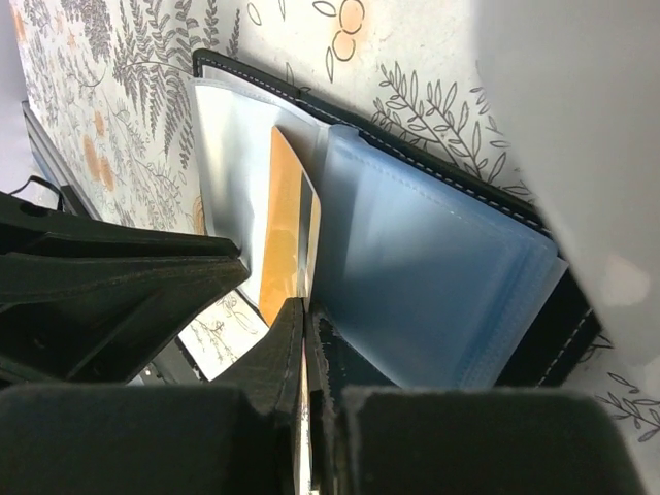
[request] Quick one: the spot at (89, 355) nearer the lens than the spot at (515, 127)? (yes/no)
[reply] No
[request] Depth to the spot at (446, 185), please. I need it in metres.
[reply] 0.104
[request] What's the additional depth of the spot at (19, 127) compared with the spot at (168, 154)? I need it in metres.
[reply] 0.352
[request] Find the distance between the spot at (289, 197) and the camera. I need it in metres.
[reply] 0.150
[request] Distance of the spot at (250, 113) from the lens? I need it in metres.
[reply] 0.156
